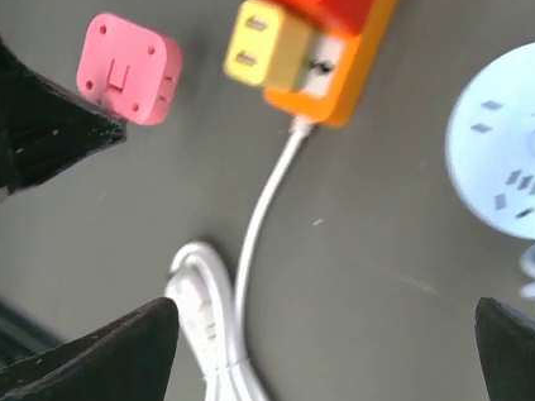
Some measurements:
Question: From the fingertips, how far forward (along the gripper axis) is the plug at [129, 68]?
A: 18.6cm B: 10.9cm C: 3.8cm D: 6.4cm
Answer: A

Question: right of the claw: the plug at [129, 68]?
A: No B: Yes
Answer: A

